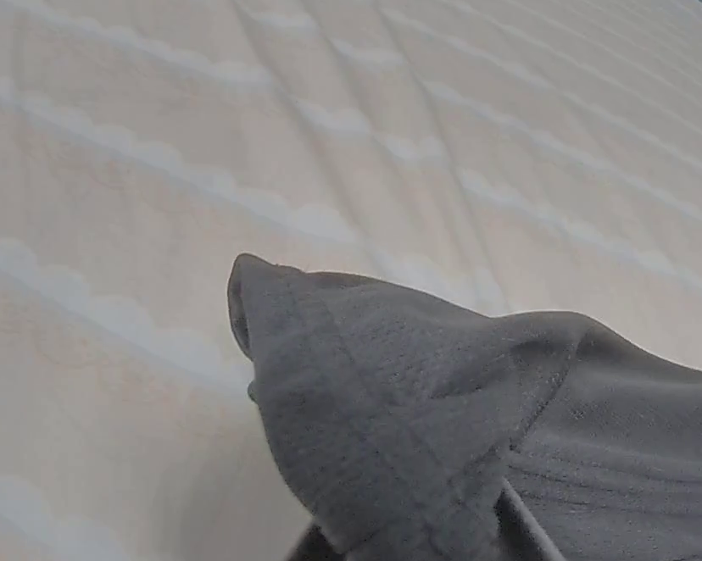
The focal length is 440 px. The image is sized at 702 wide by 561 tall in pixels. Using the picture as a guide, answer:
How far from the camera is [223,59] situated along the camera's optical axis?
23.8cm

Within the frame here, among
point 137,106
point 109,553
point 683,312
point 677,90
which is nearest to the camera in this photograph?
point 109,553

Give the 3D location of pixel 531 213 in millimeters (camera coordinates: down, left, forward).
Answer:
(-38, -105, 240)

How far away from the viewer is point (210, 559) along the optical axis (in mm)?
134

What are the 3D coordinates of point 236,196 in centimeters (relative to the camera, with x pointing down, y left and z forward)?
(-3.8, 5.4, 20.0)

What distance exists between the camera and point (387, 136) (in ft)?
0.79

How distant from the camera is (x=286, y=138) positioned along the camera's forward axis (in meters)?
0.22

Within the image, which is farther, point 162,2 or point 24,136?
point 162,2

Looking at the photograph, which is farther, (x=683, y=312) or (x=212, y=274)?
(x=683, y=312)

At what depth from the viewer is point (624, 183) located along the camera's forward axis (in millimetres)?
280

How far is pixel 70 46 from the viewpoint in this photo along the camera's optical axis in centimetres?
21.8

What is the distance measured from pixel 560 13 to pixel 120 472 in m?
0.57

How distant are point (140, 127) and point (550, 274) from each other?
228 millimetres

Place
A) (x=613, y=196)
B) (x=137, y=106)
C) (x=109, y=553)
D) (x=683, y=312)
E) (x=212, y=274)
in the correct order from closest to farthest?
(x=109, y=553) → (x=212, y=274) → (x=137, y=106) → (x=683, y=312) → (x=613, y=196)

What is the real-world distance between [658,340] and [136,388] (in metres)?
0.26

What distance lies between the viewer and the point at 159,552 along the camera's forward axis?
0.430 feet

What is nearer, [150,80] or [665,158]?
[150,80]

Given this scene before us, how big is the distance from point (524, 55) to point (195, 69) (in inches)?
10.95

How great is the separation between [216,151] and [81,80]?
0.09 metres

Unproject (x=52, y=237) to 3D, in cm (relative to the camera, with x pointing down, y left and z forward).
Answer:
(-1.4, 12.6, 17.0)

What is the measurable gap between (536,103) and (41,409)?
1.150 ft

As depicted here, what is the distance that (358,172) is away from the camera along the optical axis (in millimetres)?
222

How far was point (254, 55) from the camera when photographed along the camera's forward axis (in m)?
0.24
